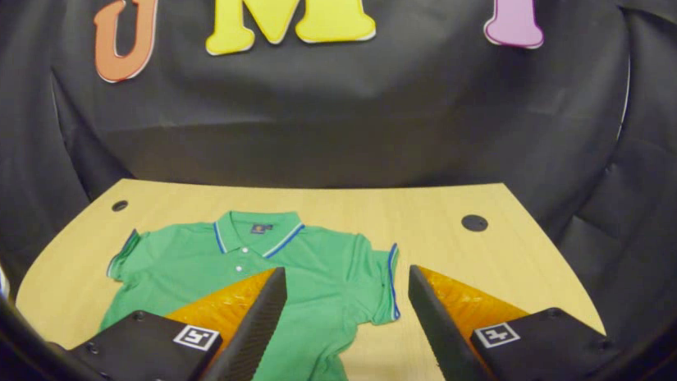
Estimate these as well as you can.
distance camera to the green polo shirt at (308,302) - 334 millimeters
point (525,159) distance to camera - 514 millimeters
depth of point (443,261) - 391 millimeters
